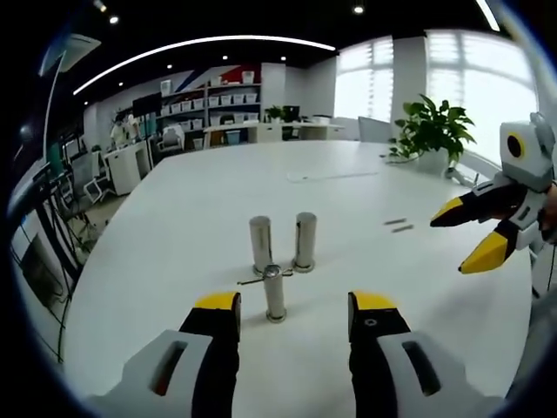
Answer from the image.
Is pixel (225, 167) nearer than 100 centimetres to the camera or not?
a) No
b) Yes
b
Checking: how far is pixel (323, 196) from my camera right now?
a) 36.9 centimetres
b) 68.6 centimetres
a
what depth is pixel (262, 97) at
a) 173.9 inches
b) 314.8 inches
a
